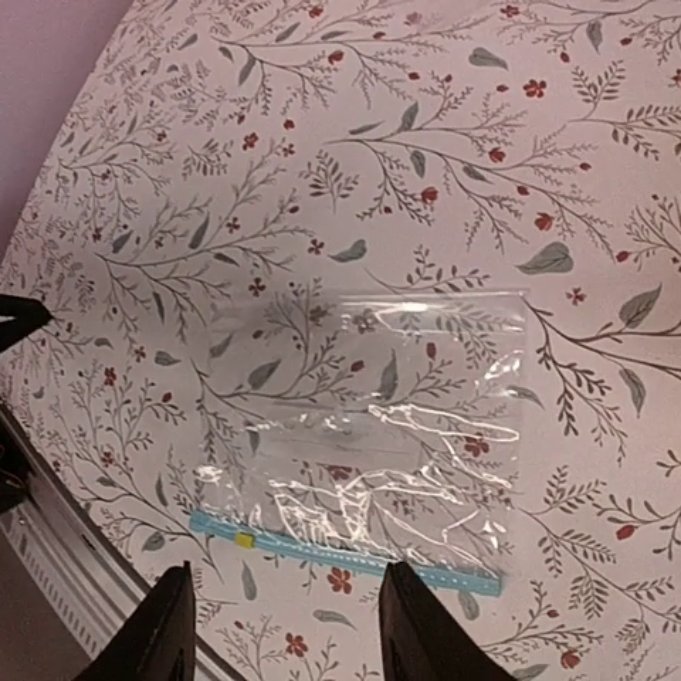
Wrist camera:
1. Compute the distance from the fingertips to the light blue zipper at pixel (x=203, y=524). Give it in cm. Digits only.
27.3
